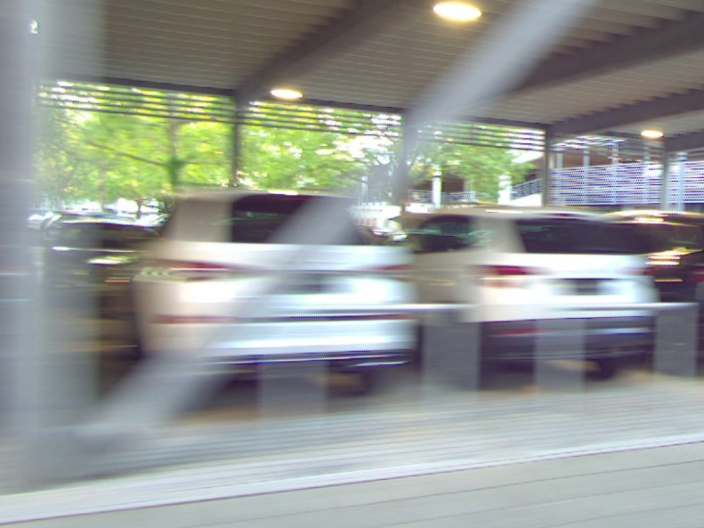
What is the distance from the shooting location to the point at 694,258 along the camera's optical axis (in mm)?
8001

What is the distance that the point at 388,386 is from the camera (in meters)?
7.19

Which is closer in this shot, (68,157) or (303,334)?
(68,157)

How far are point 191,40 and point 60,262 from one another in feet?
54.0

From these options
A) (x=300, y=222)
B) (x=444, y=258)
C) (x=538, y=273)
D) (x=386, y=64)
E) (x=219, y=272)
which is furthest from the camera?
(x=386, y=64)

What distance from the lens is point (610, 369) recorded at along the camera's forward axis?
317 inches

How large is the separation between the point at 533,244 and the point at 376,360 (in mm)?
1568

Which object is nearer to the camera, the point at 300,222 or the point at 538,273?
the point at 300,222

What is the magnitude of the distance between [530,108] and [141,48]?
1206cm

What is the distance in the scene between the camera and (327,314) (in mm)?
6327

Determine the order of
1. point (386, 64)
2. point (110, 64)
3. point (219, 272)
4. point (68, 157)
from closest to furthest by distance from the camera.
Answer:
point (68, 157) < point (219, 272) < point (386, 64) < point (110, 64)

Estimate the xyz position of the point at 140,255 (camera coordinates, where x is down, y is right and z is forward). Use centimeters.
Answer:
(-6, -161, 730)

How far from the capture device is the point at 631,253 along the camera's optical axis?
751 centimetres

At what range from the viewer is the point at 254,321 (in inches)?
244

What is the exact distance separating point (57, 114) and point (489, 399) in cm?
369

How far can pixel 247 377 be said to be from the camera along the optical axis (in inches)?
309

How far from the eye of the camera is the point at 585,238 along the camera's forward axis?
23.4ft

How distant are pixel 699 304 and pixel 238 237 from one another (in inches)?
176

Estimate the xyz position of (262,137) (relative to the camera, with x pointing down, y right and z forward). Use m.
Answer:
(-6.09, -4.30, 45.47)

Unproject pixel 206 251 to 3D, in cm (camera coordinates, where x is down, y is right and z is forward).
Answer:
(-8, -96, 628)

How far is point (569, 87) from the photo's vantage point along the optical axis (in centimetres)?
2373

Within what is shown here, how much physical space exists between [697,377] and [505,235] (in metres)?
2.28

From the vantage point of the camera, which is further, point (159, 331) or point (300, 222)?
point (159, 331)
